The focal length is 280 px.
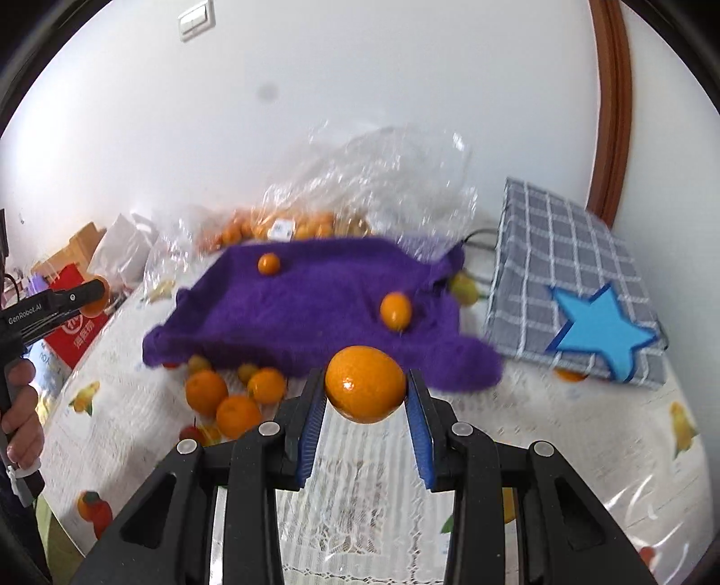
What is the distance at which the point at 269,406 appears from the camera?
0.23 m

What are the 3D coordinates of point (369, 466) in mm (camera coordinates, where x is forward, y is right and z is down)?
(184, 4, 121)

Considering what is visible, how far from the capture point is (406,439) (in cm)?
19.8

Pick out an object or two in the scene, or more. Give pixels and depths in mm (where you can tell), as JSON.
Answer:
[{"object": "small red fruit", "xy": [191, 434]}, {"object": "lace-covered tabletop", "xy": [360, 518]}, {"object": "blue star", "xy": [601, 328], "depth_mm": 222}]

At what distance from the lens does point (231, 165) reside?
0.50 metres

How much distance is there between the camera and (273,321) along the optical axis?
1.036 feet

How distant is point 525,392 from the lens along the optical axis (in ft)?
0.69

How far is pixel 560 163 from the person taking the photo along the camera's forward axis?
1.314ft

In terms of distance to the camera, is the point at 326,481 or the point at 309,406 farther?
the point at 326,481

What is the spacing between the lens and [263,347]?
0.24 metres

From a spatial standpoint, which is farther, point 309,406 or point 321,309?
point 321,309

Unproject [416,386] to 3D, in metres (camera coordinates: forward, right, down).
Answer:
(0.101, 0.020, 0.030)

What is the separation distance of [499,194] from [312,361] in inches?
19.02

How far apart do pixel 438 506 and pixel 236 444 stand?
159 millimetres

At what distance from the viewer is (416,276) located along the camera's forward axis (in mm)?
348

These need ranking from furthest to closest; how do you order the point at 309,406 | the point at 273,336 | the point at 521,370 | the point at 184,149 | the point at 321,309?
the point at 184,149, the point at 321,309, the point at 273,336, the point at 521,370, the point at 309,406

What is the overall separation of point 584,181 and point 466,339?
519 mm

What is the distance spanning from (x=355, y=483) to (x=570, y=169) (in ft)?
2.10
